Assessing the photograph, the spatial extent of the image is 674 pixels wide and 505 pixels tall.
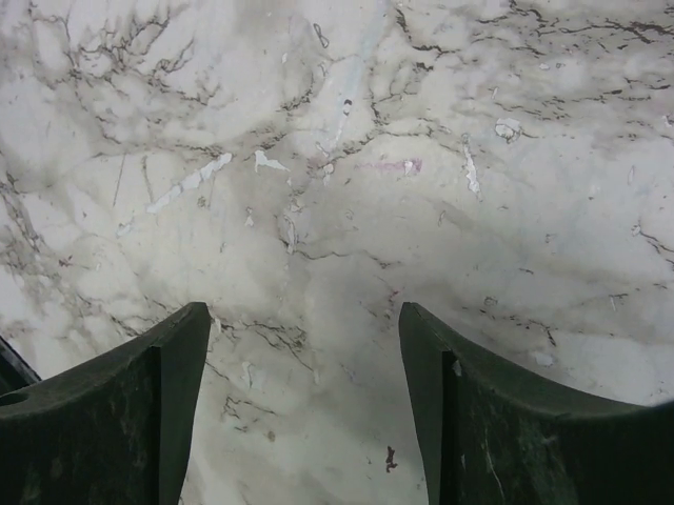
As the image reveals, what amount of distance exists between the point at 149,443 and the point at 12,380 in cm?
26.8

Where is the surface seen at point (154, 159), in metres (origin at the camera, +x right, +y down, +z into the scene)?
(-0.094, -0.048, 0.232)

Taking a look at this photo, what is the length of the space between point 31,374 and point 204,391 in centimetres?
15.3

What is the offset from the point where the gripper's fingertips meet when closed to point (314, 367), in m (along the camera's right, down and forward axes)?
(0.001, 0.026, 0.033)

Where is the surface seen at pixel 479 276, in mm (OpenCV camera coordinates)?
(47, 8, 153)

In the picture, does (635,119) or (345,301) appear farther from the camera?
(345,301)

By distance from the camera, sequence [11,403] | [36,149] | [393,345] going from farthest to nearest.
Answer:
1. [36,149]
2. [393,345]
3. [11,403]

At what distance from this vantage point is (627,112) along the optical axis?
135mm

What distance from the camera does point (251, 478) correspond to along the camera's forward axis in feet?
0.637

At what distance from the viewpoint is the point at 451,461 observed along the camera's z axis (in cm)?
9.1

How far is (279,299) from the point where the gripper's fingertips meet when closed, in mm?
44

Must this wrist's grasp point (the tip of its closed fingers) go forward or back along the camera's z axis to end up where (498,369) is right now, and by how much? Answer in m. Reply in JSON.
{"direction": "back", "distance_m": 0.059}

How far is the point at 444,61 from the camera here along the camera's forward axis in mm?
161

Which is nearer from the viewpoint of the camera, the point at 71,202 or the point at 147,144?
the point at 147,144

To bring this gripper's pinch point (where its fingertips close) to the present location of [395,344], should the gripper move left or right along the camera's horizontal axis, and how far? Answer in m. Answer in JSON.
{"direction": "right", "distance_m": 0.031}

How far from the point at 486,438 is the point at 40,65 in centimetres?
34.2

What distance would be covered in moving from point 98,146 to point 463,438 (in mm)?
253

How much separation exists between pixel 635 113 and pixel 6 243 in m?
0.354

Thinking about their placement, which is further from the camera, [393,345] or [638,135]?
[393,345]

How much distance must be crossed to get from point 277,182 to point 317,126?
0.029 metres

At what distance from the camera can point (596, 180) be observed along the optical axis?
0.138 m

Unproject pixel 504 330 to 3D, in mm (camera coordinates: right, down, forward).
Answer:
(54, 25, 148)

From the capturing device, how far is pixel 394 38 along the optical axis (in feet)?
0.560

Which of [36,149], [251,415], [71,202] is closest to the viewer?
[251,415]

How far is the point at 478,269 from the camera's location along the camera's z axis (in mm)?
153

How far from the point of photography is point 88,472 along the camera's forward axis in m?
0.071

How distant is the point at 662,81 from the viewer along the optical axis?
0.131m
